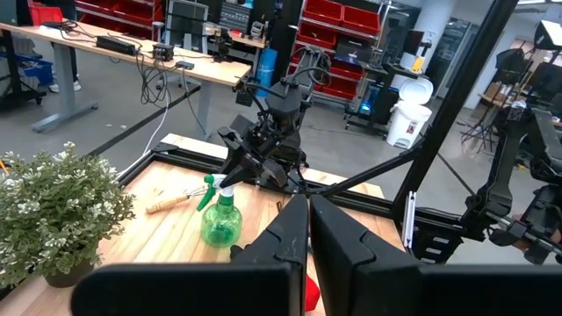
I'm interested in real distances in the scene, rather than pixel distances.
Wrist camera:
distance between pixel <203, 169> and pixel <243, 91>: 1.56 meters
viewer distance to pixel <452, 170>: 3.58 meters
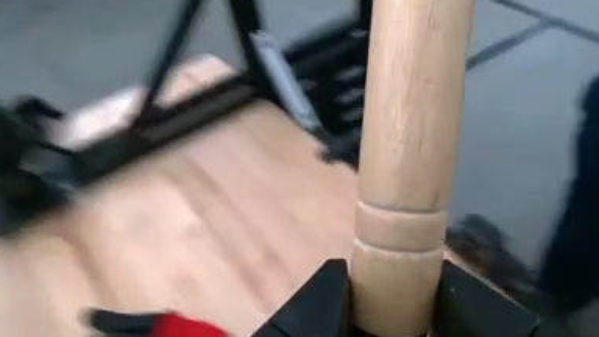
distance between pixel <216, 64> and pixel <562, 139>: 1.50 meters
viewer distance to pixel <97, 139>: 0.77 meters
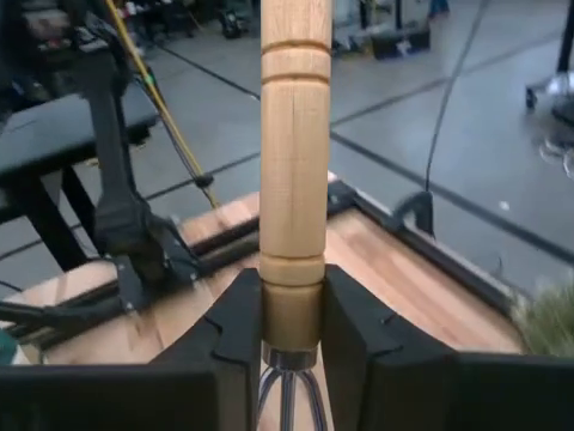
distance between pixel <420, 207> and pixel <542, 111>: 2.58 meters
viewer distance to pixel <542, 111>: 2.69 meters
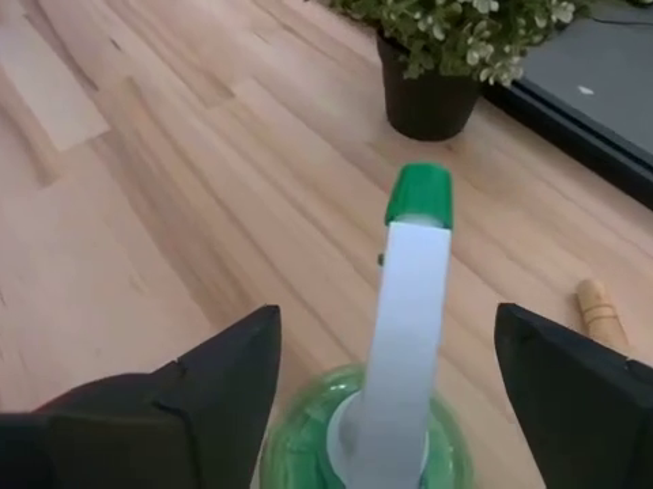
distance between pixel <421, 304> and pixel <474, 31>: 0.16 meters
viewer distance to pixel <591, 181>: 0.31 meters
